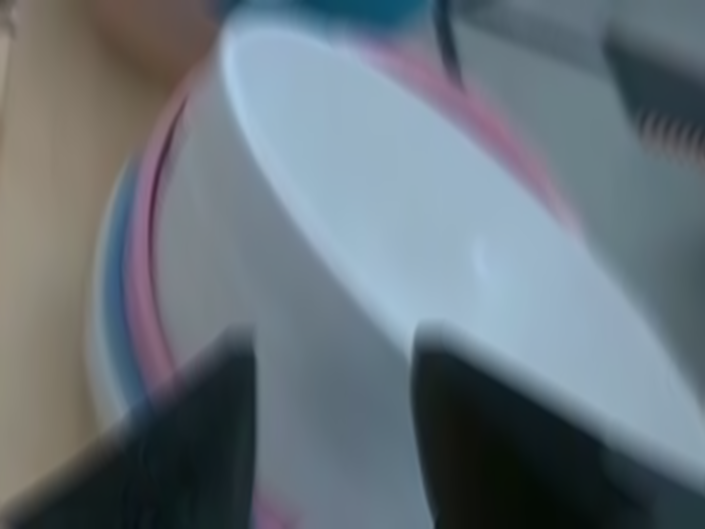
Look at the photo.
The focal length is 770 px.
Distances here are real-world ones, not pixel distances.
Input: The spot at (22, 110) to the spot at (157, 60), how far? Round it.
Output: 0.06 m
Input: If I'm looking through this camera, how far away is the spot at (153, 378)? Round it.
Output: The spot at (153, 378) sits about 0.15 m away.
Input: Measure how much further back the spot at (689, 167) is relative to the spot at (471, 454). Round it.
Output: Depth difference is 2.66 m.
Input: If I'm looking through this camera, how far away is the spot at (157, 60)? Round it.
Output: 0.30 m from the camera.
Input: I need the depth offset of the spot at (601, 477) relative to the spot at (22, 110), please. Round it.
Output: Something like -0.20 m.
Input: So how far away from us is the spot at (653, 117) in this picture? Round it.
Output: It's roughly 2.76 m from the lens.
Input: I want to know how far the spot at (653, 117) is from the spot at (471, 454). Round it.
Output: I'd say 2.90 m.
